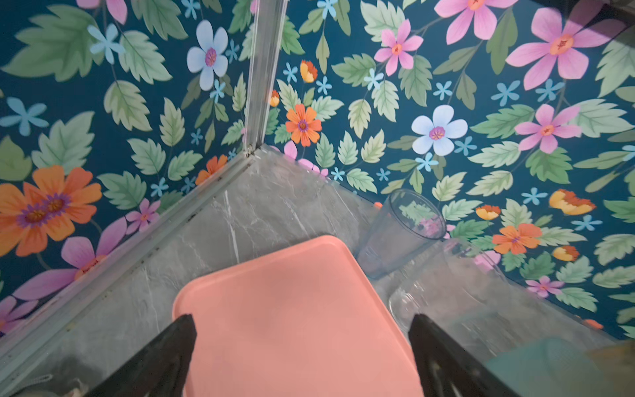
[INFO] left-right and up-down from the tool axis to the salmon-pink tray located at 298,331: left by 1 centimetre, down by 19 centimetres
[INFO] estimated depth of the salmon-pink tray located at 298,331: 29 centimetres
